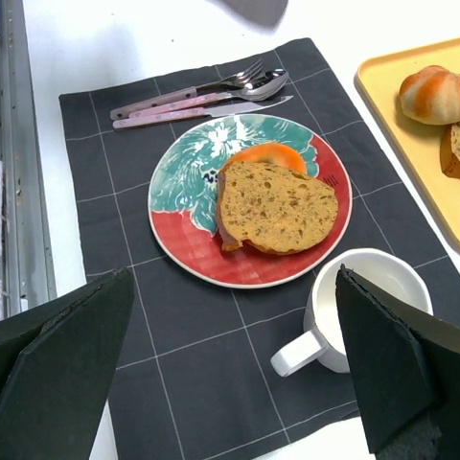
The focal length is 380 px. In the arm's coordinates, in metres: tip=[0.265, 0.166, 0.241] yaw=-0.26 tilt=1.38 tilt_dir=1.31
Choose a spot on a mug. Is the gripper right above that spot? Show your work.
Mug: pixel (321, 342)
Going straight down, the gripper lands at: (241, 367)
Offset right in the picture: about 0.056 m
Offset up in the picture: about 0.002 m
Picture right, in the arm's axes = (cos(yaw), sin(yaw)) = (cos(-0.26), sin(-0.26)) = (0.966, -0.257)
Picture up, in the arm's axes = (-sin(yaw), cos(yaw)) = (0.257, 0.966)
Move = offset right * picture right + offset up * picture up = 0.056 * (0.966, -0.257) + 0.002 * (0.257, 0.966) = (0.055, -0.012) m
Goal = tip + move = (0.265, 0.166) + (0.055, -0.012) = (0.320, 0.154) m
Length of the move = sqrt(0.055^2 + (-0.012)^2) = 0.056 m
Lined up (within 0.02 m)? 0.056 >= 0.02, so no
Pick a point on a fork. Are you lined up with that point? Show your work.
Fork: pixel (234, 81)
Going straight down, the gripper lands at: (241, 367)
Offset right in the picture: about -0.016 m
Offset up in the picture: about 0.352 m
Picture right, in the arm's axes = (cos(yaw), sin(yaw)) = (cos(-0.26), sin(-0.26)) = (0.966, -0.257)
Picture up, in the arm's axes = (-sin(yaw), cos(yaw)) = (0.257, 0.966)
Move = offset right * picture right + offset up * picture up = -0.016 * (0.966, -0.257) + 0.352 * (0.257, 0.966) = (0.075, 0.344) m
Goal = tip + move = (0.265, 0.166) + (0.075, 0.344) = (0.340, 0.510) m
Length of the move = sqrt(0.075^2 + 0.344^2) = 0.352 m
Lined up (within 0.02 m)? 0.352 >= 0.02, so no
